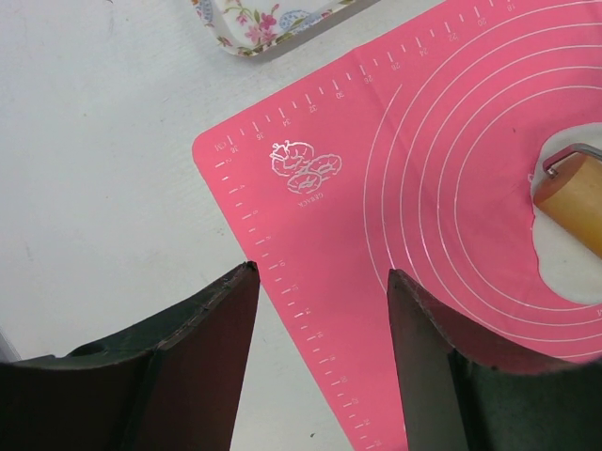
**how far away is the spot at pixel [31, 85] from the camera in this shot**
11.3 inches.

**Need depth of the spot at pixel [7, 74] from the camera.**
11.3 inches.

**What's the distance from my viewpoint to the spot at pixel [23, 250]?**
12.1 inches.

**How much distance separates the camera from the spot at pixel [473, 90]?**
9.8 inches.

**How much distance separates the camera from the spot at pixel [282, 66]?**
10.3 inches.

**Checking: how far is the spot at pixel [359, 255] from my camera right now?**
10.8 inches.

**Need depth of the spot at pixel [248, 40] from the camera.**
10.2 inches.

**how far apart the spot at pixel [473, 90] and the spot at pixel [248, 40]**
5.7 inches.

